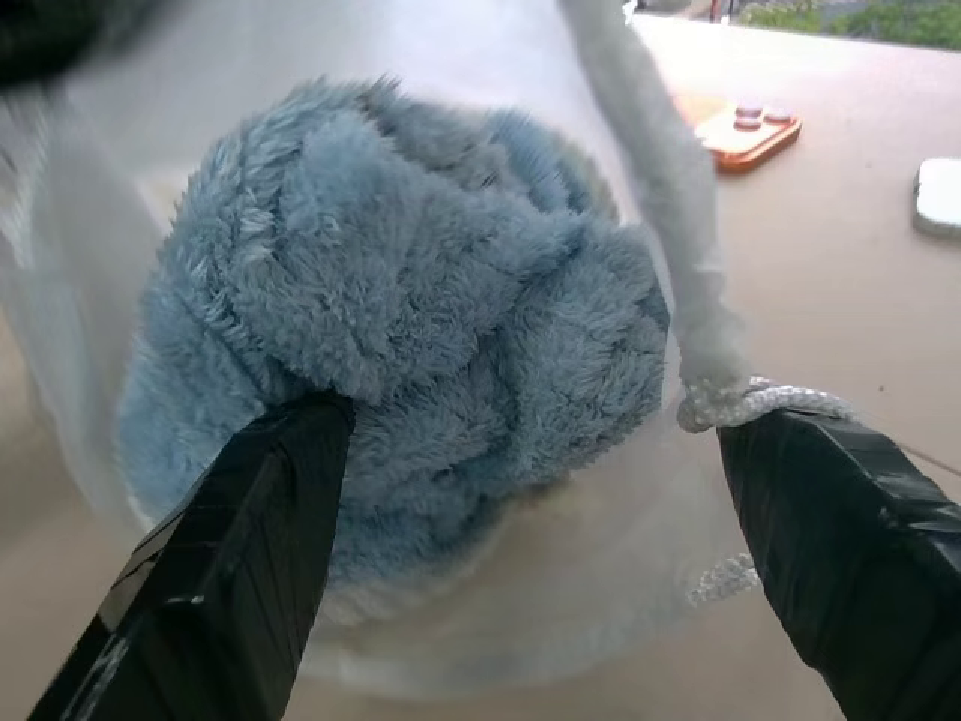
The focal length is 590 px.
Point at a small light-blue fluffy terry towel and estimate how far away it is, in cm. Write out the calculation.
Position in the image: (428, 262)
Edge pixels: (164, 248), (627, 432)
Apparent size = sqrt((627 - 164)^2 + (432 - 248)^2) = 498 px
Physical size: about 8.0 cm
Depth = focal length * physical size / apparent size = 590 * 8.0 / 498 = 9.5 cm
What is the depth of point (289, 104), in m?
0.088
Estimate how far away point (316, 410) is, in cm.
8.6
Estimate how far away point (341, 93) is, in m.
0.090
